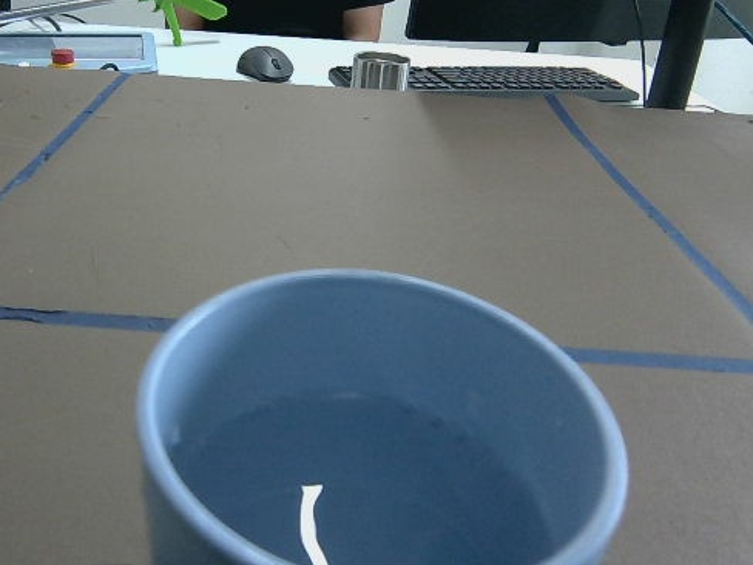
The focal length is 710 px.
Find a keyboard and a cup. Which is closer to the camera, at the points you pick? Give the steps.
Keyboard: pixel (511, 81), depth ≈ 107.0 cm
Cup: pixel (337, 419), depth ≈ 16.3 cm
Compare the depths: 16.3 < 107.0
Closer to the camera: cup
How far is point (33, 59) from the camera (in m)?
0.991
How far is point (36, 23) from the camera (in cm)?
123.3
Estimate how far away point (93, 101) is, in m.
0.604
